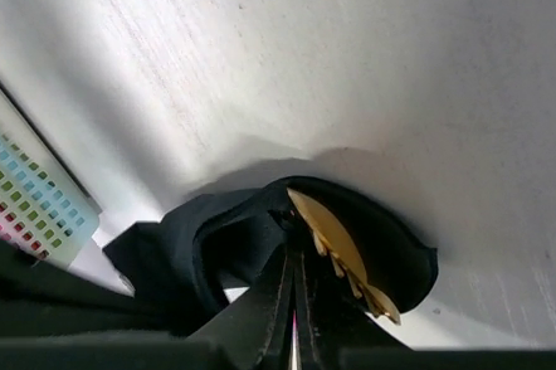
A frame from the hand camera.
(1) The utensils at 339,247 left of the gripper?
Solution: No
